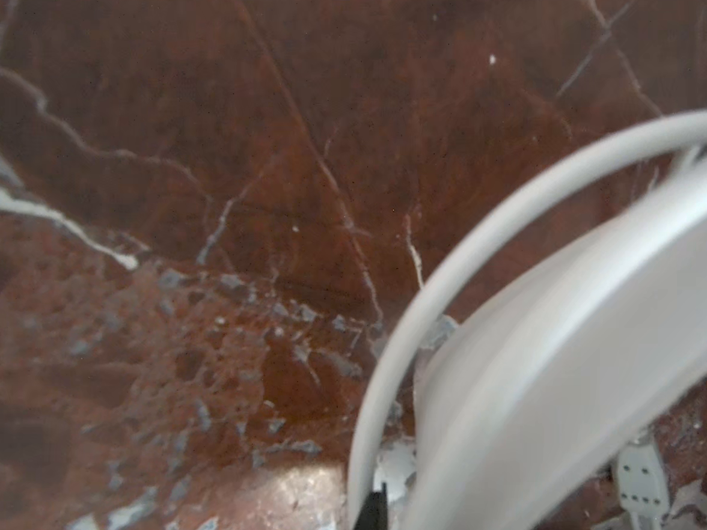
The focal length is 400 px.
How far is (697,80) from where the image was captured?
100 millimetres

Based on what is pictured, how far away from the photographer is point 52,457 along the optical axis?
9.4cm

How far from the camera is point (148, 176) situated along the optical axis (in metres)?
0.09

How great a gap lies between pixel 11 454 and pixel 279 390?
0.178 ft

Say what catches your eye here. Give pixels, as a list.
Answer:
- white headphones (642, 311)

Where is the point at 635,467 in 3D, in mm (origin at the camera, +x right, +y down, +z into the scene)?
(92, 62, 119)

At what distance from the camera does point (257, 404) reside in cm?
9.9

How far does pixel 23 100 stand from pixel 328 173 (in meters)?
0.05

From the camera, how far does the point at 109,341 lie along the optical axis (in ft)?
0.30

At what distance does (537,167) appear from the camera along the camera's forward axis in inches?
3.85

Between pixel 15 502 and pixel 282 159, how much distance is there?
8.9 cm

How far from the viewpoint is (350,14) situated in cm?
8.6

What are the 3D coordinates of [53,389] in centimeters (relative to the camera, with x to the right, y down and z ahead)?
(-6.1, 2.4, 9.2)

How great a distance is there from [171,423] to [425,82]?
9.2cm

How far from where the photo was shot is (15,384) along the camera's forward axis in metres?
0.09
